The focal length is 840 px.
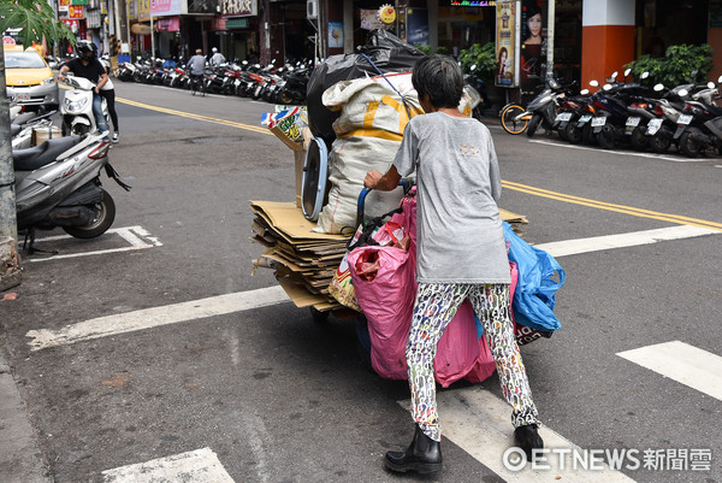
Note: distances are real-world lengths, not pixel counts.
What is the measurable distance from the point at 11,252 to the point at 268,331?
2.46m

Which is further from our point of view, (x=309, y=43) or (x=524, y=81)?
(x=309, y=43)

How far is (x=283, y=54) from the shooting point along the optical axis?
118 feet

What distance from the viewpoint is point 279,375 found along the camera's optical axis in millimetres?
4664

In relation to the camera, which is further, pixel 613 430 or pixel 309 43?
pixel 309 43

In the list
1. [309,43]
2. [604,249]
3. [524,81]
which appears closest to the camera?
[604,249]

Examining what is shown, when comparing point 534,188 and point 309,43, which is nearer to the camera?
point 534,188

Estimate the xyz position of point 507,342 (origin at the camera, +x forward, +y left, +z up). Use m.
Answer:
(3.69, -0.64, -0.44)

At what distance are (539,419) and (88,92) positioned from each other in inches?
454

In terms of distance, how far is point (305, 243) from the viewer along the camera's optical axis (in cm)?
460

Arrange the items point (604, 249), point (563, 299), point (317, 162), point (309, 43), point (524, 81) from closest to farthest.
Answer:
1. point (317, 162)
2. point (563, 299)
3. point (604, 249)
4. point (524, 81)
5. point (309, 43)

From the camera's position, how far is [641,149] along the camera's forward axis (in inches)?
563

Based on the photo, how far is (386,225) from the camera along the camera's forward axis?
4.13 metres

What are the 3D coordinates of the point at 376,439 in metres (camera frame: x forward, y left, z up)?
(3.88, -0.07, -0.91)

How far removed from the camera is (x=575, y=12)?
66.3 feet

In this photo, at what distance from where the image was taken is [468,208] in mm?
3545

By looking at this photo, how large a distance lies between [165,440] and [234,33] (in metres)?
38.8

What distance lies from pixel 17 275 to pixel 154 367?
7.70ft

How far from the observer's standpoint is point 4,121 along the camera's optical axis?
253 inches

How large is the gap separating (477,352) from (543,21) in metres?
16.7

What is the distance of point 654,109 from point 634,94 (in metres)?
0.80

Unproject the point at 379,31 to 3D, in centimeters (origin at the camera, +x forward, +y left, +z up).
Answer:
(527, -12, 131)

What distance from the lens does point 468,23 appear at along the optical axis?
23.9m
